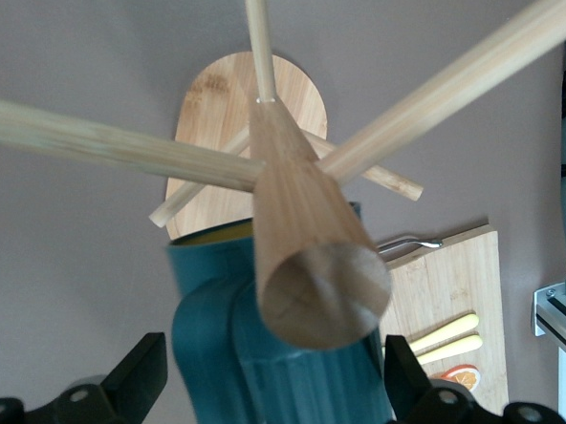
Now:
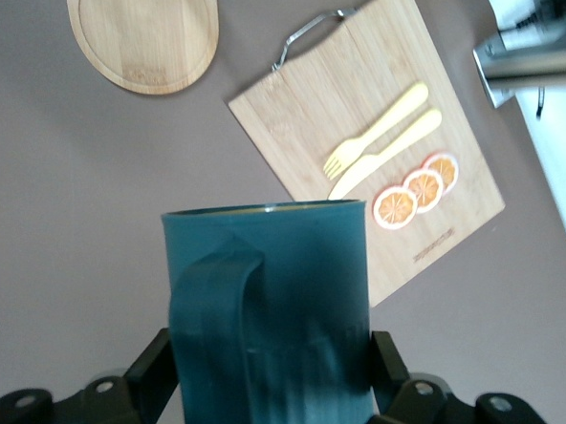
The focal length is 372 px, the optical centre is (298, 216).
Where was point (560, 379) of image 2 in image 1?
out of view
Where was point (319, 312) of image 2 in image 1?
moved
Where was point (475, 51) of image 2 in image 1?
[537, 292]
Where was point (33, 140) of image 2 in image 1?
[99, 285]
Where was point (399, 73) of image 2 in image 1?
[457, 301]
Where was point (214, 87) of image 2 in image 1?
hidden
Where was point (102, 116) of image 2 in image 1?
[169, 278]
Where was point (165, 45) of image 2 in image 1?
hidden
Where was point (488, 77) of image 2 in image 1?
[538, 315]
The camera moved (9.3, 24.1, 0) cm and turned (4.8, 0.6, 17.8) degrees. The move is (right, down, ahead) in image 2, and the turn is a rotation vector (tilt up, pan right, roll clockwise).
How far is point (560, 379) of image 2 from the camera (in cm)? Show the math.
Same point in image 1: out of view, so can't triangulate
Depth ≈ 68.5 cm
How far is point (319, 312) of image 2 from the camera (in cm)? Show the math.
Same point in image 1: it moved, so can't triangulate
Depth ≈ 11.3 cm
